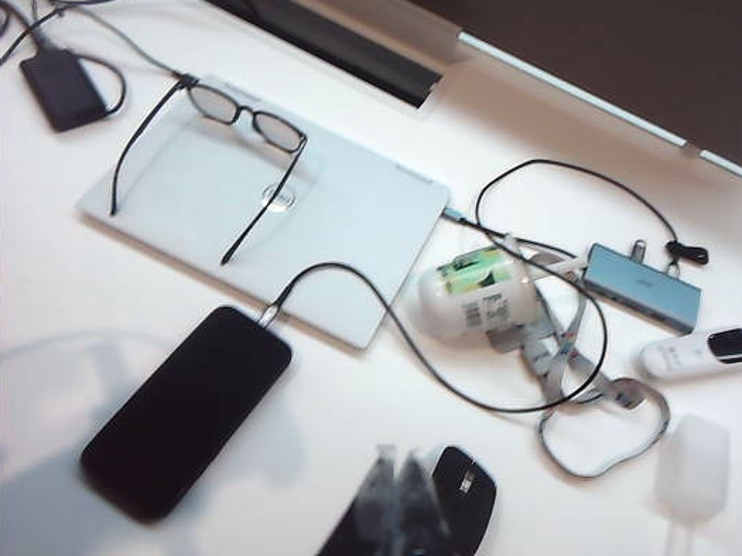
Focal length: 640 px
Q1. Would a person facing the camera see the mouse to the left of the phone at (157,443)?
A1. yes

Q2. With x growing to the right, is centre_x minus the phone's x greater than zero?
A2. yes

